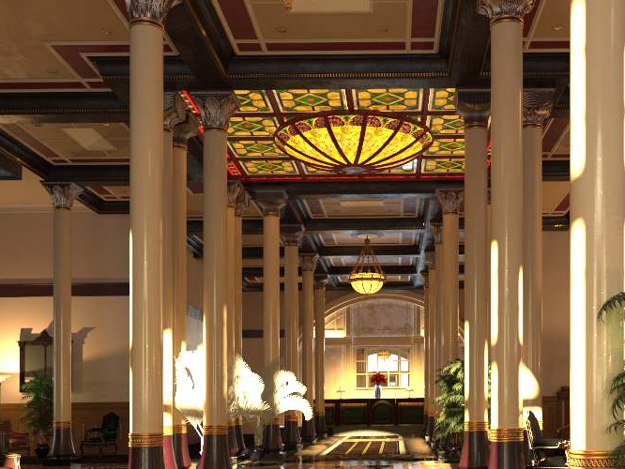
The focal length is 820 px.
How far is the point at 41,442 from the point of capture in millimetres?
19976

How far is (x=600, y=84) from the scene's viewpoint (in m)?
4.87

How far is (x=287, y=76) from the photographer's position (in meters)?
12.6

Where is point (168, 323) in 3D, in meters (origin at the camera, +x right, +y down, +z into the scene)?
(-2.15, 1.34, 12.58)

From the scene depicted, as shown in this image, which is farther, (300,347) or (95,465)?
(300,347)

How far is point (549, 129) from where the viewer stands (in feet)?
50.3

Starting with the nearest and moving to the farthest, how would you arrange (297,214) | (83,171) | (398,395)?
1. (83,171)
2. (297,214)
3. (398,395)

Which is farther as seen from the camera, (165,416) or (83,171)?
(83,171)

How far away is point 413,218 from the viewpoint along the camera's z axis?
73.2ft

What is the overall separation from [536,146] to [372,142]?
3346 mm

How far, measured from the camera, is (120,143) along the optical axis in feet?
54.6

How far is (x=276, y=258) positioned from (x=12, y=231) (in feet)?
25.0

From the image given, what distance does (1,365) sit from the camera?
69.8 feet

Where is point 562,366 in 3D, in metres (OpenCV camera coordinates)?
(7.03, 3.59, 22.14)

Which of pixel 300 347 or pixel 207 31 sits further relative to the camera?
pixel 300 347

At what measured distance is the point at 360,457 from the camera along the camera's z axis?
1763 centimetres

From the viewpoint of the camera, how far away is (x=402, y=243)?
25896 mm

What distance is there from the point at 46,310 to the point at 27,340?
0.89 metres

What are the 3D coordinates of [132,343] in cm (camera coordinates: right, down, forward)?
(-193, 119, 903)

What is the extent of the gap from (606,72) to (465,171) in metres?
7.77

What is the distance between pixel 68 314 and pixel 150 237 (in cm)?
928

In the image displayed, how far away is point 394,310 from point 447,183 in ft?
52.4

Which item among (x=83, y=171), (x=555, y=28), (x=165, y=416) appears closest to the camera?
(x=555, y=28)
